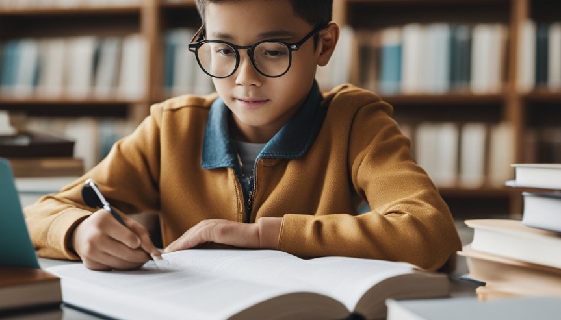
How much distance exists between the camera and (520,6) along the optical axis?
102 inches

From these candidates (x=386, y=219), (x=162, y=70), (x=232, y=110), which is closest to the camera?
(x=386, y=219)

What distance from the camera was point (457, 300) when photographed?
1.65ft

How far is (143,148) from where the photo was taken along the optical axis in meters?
1.27

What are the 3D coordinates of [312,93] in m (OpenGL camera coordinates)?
(0.06, 0.12, -1.25)

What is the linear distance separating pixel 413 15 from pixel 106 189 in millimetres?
2050

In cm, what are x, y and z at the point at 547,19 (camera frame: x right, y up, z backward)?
(105, 55, -282)

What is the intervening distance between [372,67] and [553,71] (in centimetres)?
65

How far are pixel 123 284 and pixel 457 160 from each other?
2223mm

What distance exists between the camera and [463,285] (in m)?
0.80

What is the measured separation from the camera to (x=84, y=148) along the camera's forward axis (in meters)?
2.96

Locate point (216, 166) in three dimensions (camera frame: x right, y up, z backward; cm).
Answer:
(-11, -1, -119)

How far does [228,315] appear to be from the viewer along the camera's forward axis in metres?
0.51

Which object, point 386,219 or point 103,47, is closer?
point 386,219

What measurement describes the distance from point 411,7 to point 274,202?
1.97 metres

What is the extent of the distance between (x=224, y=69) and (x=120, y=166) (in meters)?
0.28

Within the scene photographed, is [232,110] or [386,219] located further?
[232,110]

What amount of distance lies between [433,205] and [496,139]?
1.84m

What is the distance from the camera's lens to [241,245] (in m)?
0.87

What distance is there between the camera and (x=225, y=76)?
3.64ft

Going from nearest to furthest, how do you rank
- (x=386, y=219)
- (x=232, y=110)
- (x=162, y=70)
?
(x=386, y=219) < (x=232, y=110) < (x=162, y=70)

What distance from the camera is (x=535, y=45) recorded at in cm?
259

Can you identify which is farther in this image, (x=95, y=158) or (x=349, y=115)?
(x=95, y=158)
